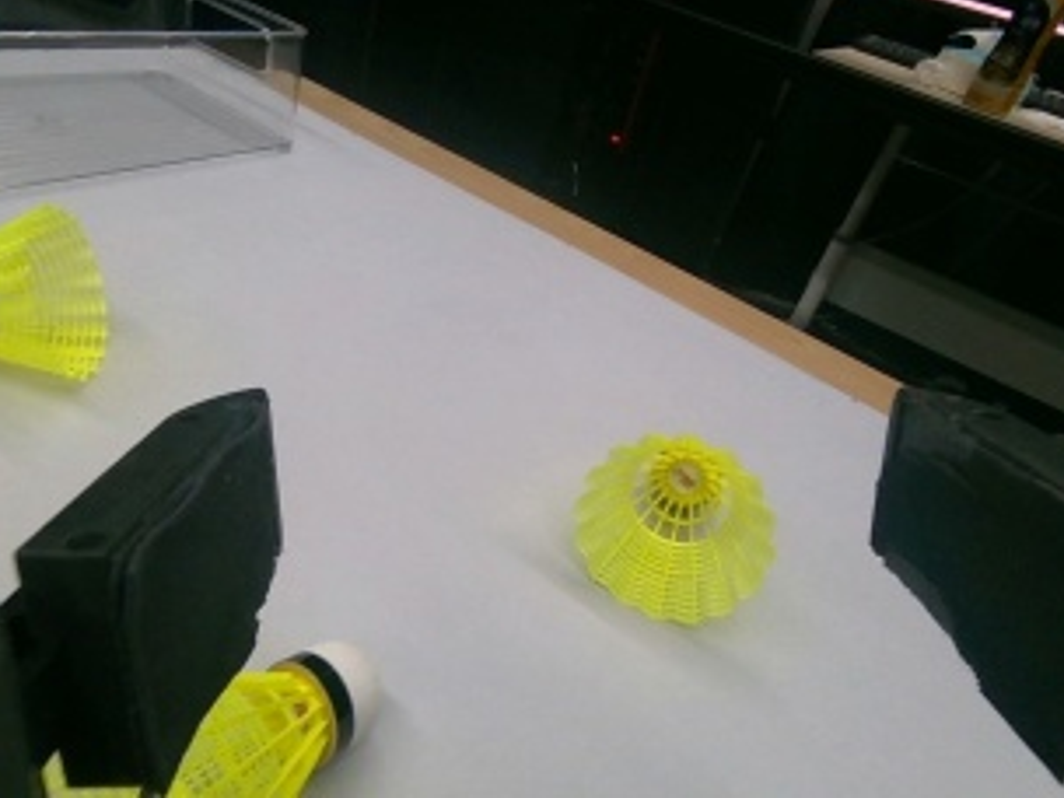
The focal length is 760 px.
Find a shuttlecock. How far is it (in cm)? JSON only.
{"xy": [673, 509], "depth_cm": 29.7}
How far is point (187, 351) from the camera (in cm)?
31.3
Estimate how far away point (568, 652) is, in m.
0.239
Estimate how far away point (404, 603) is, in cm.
23.8
